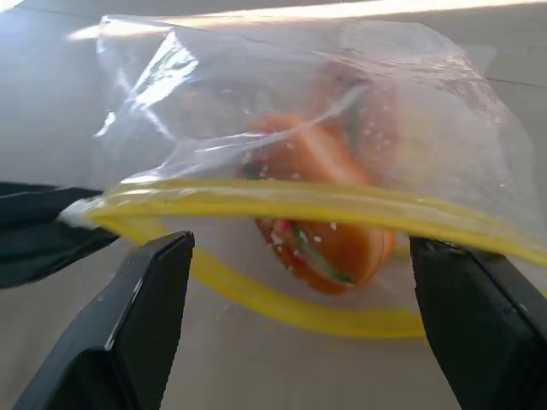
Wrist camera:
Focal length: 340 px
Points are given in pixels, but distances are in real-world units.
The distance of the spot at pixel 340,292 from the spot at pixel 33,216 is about 5 inches.
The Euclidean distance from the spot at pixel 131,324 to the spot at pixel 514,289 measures 3 inches.
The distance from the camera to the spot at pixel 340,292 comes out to 5 inches.
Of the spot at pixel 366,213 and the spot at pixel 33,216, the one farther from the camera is the spot at pixel 33,216.
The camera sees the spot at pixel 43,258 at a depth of 5 inches.
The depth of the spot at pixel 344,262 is 5 inches.
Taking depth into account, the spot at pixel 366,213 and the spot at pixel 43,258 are 4 inches apart.
